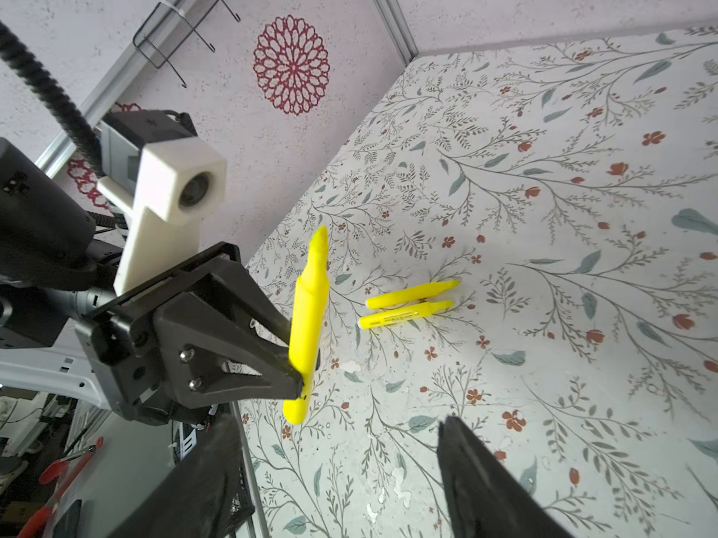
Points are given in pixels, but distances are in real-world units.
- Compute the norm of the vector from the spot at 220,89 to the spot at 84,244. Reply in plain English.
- Somewhere around 21.7 in.
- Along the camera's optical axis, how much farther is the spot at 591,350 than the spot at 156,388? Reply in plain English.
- Roughly 4.3 in.
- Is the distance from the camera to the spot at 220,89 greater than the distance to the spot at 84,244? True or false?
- True
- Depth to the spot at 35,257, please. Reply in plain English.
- Around 5.7 in.
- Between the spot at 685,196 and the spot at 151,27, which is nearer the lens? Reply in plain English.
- The spot at 685,196, I think.
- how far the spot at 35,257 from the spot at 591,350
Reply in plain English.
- Just about 15.2 in.
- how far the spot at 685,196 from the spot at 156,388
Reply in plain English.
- That's roughly 16.8 in.
